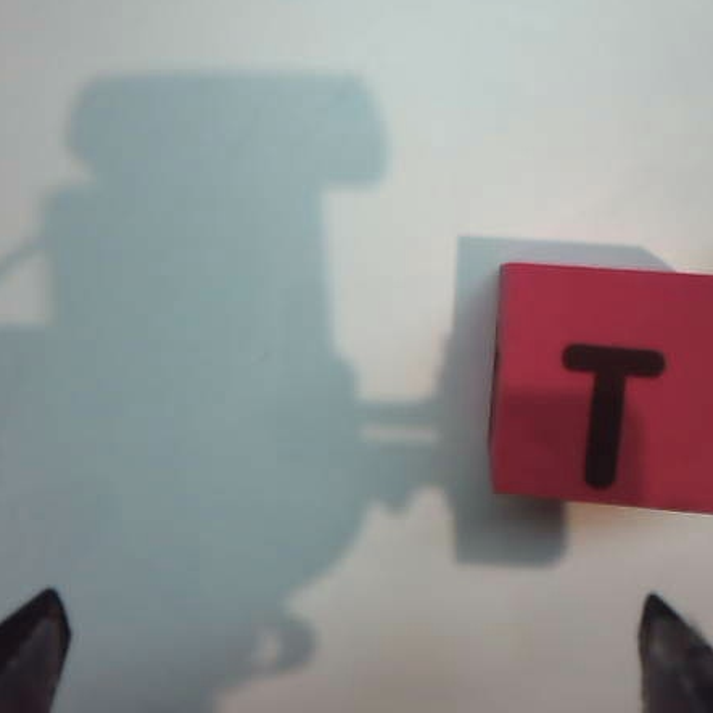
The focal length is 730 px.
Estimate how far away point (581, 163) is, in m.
0.201
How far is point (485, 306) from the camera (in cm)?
20.7
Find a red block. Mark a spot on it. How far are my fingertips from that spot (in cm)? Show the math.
Where the fingertips would meet: pixel (347, 621), depth ≈ 9.5 cm
Red block: pixel (618, 362), depth ≈ 15.2 cm
Forward = object depth − fingertip depth = 15.2 − 9.5 = 5.7 cm
Right of the fingertips ≈ 5.1 cm
Down from the fingertips ≈ -3.1 cm
Total distance = √(forward² + right² + down²) = √(5.7² + 5.1² + (-3.1)²) = 8.3 cm
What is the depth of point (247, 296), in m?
0.212
